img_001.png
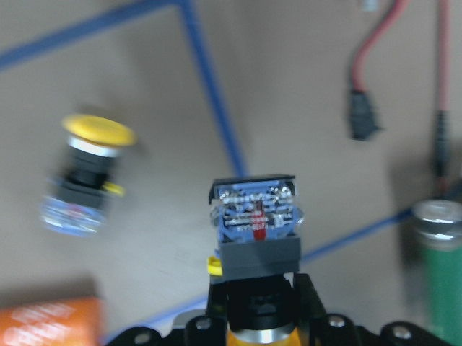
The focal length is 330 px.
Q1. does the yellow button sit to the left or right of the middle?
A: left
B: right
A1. A

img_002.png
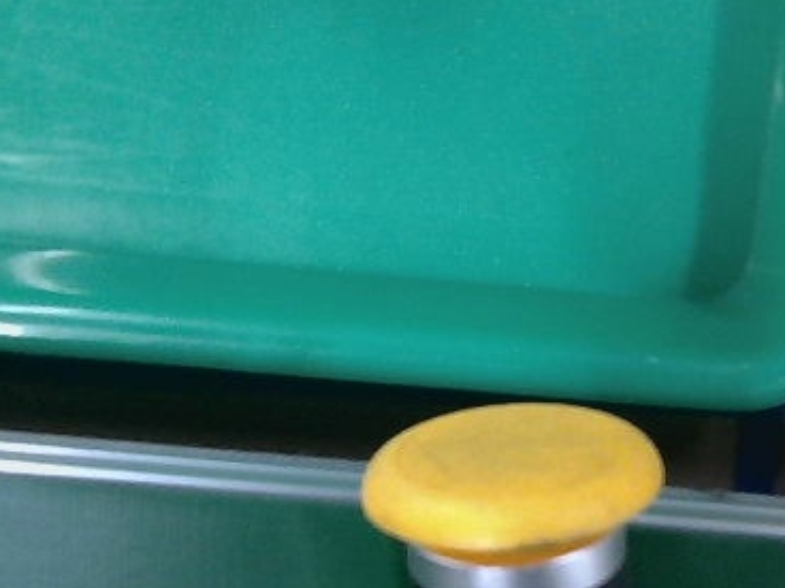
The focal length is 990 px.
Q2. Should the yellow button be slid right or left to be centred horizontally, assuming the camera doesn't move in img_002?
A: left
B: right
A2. A

